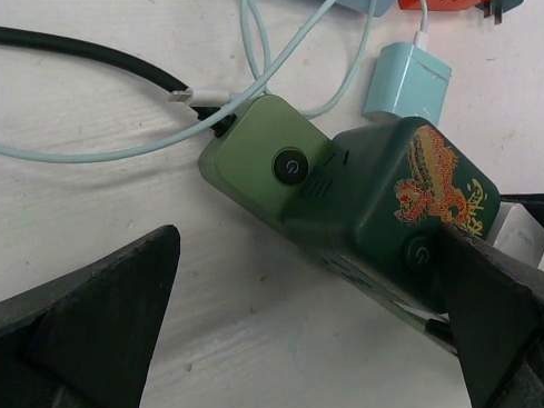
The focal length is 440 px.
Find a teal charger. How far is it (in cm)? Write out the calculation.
Location: (411, 79)
Edges: (373, 76), (444, 96)
Apparent size = sqrt((444 - 373)^2 + (96 - 76)^2) = 74 px
Real size: about 4.2 cm
Distance from the camera = focal length * real size / apparent size = 440 * 4.2 / 74 = 25.0 cm
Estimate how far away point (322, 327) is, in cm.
22.4
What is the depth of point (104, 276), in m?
0.10
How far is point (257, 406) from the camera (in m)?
0.20
